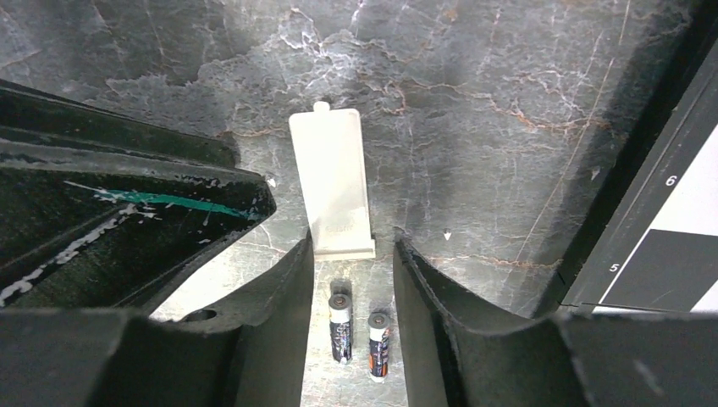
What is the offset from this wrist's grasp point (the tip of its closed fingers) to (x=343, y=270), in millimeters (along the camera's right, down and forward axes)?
(-4, 12, 10)

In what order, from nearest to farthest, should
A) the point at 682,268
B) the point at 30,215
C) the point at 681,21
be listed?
the point at 30,215 → the point at 681,21 → the point at 682,268

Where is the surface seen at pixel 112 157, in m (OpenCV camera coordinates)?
(-0.049, -0.010, 0.073)

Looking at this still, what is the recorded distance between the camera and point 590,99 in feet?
0.387

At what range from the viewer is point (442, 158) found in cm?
13.0

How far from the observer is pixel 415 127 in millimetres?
124

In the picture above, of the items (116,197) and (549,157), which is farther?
(549,157)

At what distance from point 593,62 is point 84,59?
0.523 ft

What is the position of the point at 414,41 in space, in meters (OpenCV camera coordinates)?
(0.017, -0.049, 0.110)

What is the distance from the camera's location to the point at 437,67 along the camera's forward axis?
114 millimetres

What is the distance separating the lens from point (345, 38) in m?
0.110

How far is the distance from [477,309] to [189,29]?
11.2 cm

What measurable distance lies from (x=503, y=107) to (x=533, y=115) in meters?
0.011

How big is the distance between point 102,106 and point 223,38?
5.0 cm

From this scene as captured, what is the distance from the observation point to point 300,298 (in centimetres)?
10.6

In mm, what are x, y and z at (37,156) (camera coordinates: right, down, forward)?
(-55, -8, 63)

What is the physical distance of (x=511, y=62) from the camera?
112 millimetres

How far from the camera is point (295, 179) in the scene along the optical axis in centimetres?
13.6

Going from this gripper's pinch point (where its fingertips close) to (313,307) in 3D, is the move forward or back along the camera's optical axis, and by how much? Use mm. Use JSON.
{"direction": "forward", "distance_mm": 23}

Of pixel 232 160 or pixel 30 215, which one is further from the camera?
pixel 232 160

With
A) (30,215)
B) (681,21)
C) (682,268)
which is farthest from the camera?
(682,268)

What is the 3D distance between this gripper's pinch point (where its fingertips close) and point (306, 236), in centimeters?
1.9

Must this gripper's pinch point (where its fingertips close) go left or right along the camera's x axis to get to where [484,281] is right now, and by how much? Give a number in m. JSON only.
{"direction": "right", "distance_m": 0.058}

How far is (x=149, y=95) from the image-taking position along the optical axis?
0.120m

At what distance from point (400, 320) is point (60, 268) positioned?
92 mm

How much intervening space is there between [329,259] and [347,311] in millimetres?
27

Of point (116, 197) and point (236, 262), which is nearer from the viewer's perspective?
point (116, 197)
